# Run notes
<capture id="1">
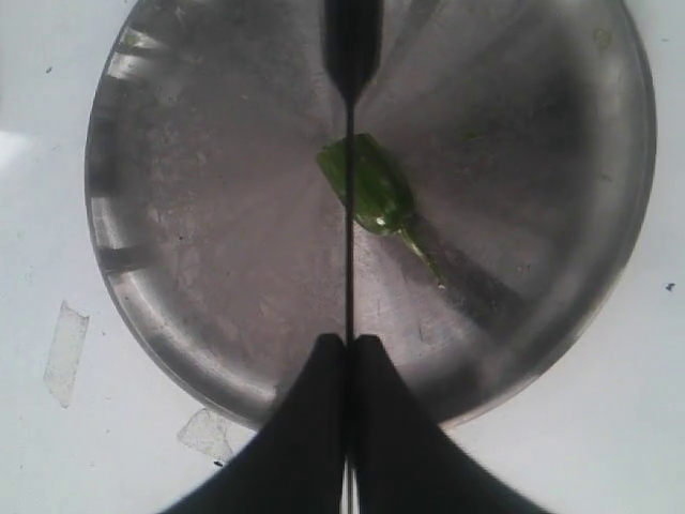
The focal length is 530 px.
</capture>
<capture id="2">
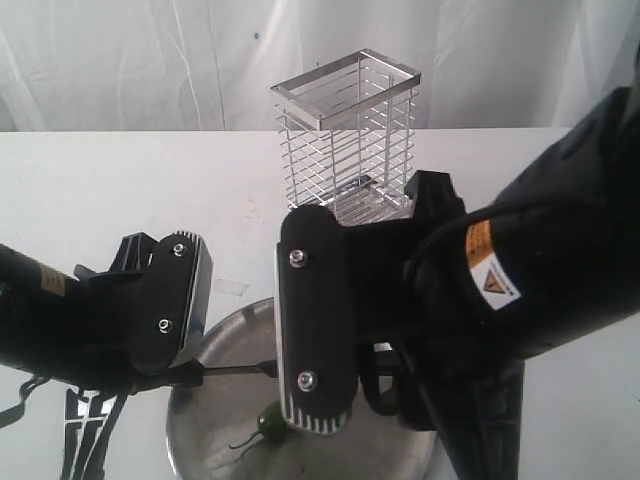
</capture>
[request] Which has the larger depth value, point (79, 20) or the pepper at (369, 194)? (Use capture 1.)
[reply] point (79, 20)
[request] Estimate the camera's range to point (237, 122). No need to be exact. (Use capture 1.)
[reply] around 27 centimetres
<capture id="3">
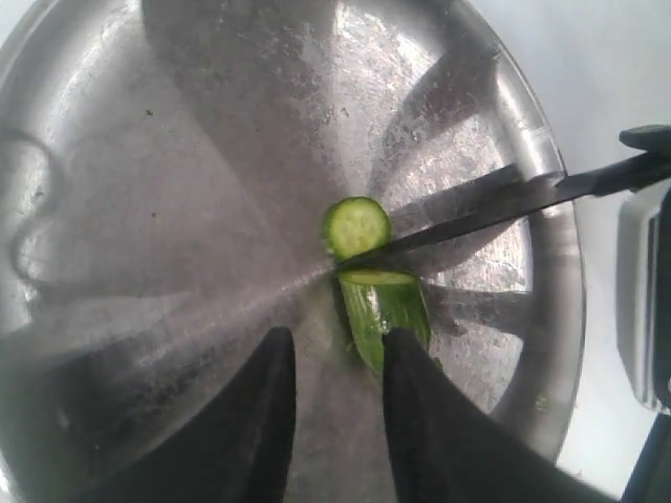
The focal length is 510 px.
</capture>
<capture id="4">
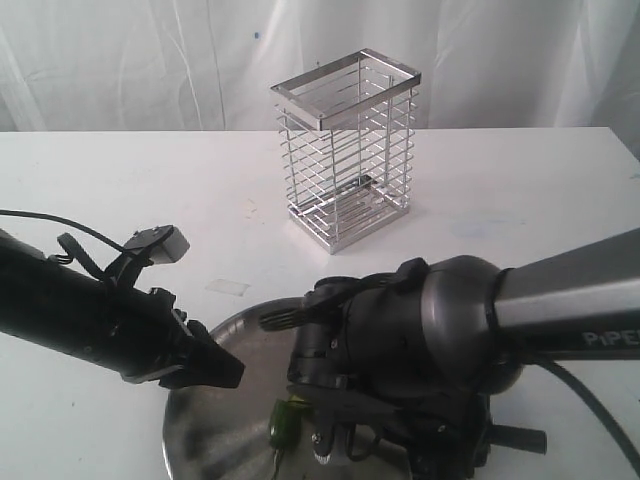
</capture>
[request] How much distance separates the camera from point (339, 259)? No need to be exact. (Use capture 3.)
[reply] around 19 centimetres
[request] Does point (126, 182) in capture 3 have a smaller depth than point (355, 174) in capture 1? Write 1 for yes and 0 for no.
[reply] 1
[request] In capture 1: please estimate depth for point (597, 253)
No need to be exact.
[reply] around 21 centimetres
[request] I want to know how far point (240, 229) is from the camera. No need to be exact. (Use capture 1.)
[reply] around 26 centimetres
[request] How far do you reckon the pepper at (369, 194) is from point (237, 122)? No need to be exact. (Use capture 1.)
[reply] around 9 centimetres
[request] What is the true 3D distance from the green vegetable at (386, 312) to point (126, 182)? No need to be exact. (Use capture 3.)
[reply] around 9 centimetres
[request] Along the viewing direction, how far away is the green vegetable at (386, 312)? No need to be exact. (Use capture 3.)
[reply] around 16 centimetres
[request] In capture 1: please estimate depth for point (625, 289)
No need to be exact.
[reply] around 20 centimetres
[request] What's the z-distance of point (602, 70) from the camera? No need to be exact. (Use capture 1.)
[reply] around 21 centimetres
